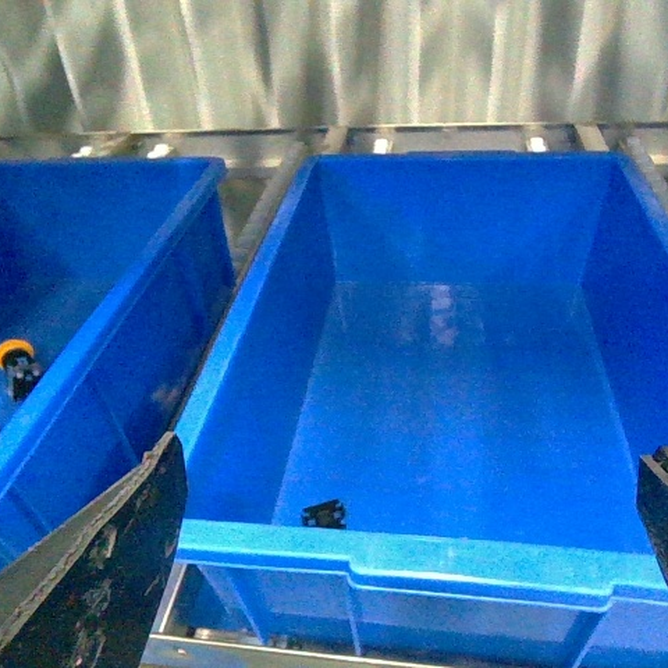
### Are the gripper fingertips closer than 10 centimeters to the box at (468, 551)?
no

